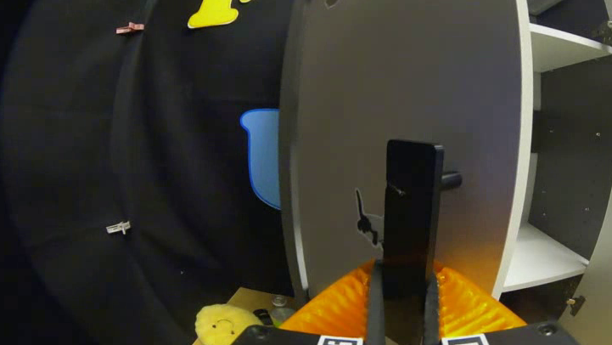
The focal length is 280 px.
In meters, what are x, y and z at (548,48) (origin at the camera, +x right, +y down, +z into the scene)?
(0.374, -0.228, 0.259)

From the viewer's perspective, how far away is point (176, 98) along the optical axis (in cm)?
72.2

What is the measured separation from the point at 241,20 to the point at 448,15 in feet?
2.345

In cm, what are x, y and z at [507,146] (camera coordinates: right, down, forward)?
(8.4, -1.1, 9.1)

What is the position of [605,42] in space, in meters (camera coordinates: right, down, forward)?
(0.473, -0.243, 0.182)

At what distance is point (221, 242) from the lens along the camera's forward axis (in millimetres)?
791

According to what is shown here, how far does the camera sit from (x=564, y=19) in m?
0.281

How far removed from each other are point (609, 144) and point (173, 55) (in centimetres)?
109.2

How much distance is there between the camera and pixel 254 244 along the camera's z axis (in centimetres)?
77.0

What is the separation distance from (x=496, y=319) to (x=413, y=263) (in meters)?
0.046

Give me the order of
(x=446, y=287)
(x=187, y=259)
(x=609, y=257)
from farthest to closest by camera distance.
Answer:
(x=187, y=259)
(x=609, y=257)
(x=446, y=287)

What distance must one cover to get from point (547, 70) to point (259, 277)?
40.52 inches

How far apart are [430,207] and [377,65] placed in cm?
11.9

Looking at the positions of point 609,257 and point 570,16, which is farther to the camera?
point 570,16

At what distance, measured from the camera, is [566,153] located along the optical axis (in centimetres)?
36.2

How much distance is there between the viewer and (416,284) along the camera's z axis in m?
0.105

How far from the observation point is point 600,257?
222mm

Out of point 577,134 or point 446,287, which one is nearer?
point 446,287

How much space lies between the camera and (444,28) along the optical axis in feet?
0.366

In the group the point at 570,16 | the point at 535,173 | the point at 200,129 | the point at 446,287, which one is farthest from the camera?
the point at 200,129

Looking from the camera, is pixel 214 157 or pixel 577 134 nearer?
pixel 577 134

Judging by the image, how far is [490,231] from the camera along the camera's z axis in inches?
4.08

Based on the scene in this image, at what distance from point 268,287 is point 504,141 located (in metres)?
0.859
